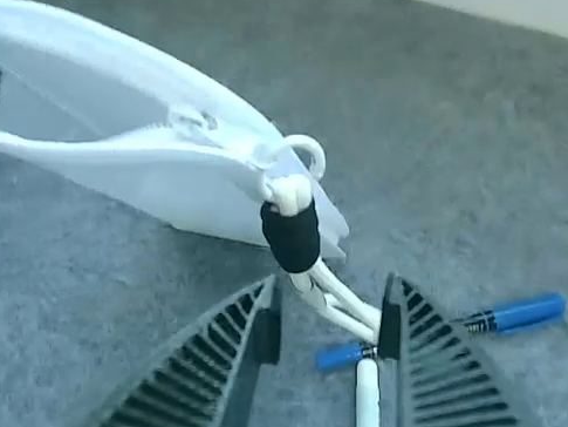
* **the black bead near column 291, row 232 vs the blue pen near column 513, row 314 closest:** The black bead.
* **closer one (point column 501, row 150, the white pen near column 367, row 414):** The white pen near column 367, row 414.
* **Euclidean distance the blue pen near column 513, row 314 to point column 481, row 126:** 15.4 cm.
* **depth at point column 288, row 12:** 48.8 cm.
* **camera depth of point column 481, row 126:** 38.0 cm.
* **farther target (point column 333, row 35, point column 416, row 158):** Point column 333, row 35.
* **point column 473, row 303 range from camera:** 30.2 cm.
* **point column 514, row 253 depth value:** 31.7 cm.
